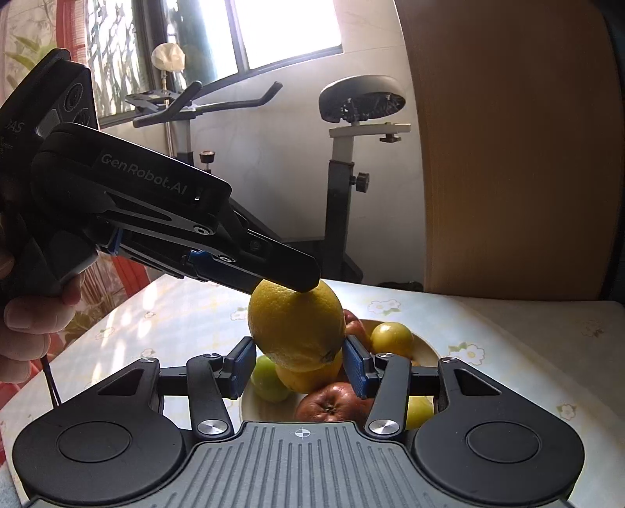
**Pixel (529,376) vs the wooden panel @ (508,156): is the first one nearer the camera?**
yes

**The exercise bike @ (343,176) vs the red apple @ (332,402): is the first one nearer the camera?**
no

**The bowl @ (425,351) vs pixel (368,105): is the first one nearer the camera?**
yes

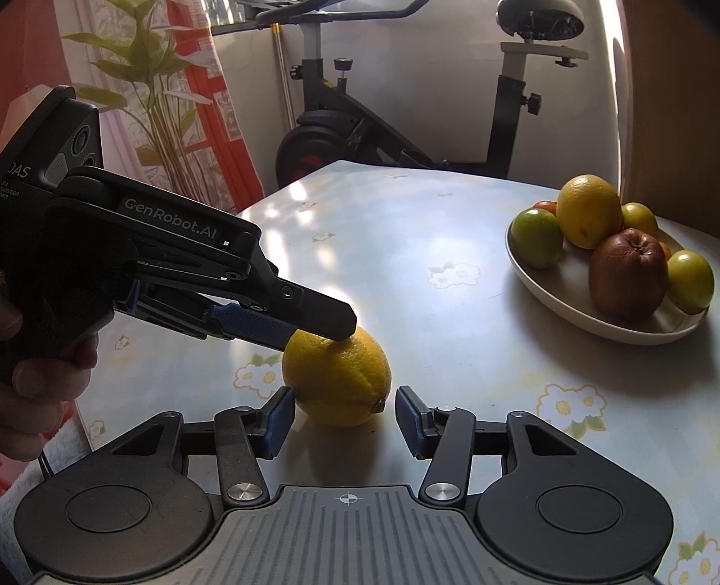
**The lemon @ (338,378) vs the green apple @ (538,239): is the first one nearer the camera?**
yes

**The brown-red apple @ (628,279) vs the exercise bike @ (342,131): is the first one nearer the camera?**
yes

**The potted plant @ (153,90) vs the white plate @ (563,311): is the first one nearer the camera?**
no

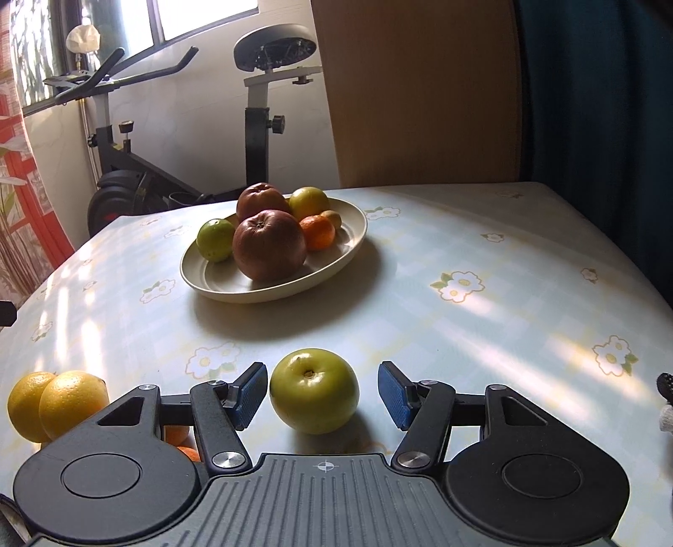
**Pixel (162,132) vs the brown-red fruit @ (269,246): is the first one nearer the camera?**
no

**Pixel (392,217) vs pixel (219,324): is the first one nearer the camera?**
no

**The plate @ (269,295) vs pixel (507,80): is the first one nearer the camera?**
yes

